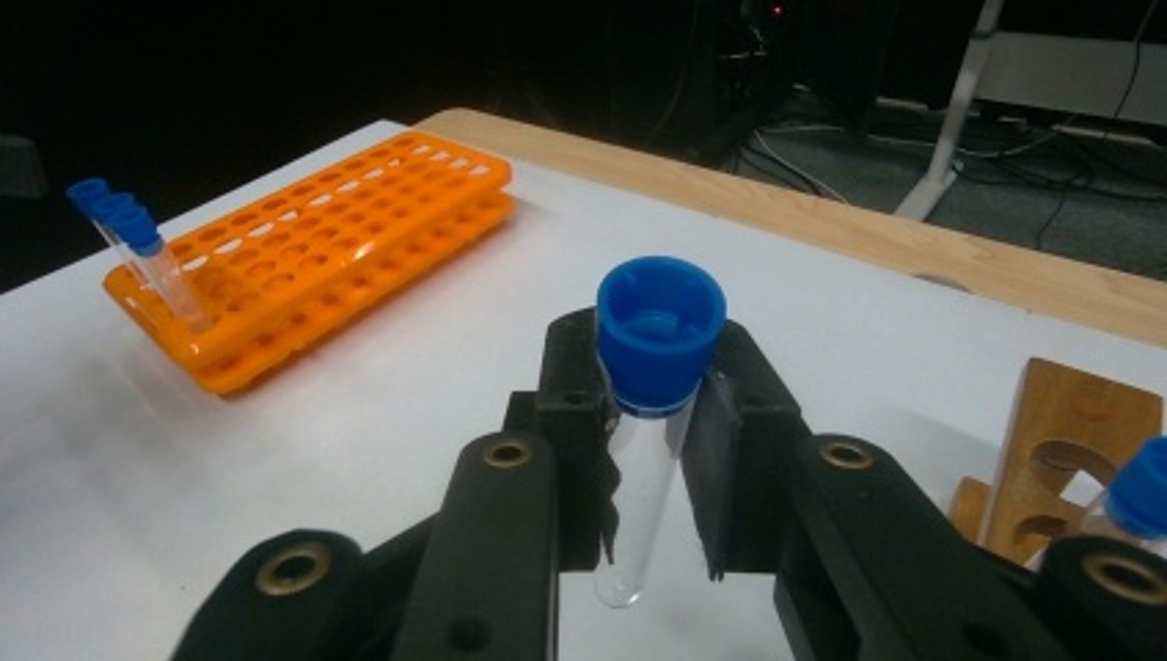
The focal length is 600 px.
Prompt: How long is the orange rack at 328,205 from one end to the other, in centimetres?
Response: It's about 23.6 cm long.

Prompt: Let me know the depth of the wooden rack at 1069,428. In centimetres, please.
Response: About 17.7 cm.

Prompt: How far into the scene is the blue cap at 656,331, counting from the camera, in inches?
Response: Its depth is about 3.3 in.

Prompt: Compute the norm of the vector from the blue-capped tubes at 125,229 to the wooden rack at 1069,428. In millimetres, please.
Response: That's roughly 373 mm.

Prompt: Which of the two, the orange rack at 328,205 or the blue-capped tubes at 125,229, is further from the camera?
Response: Farther: the orange rack

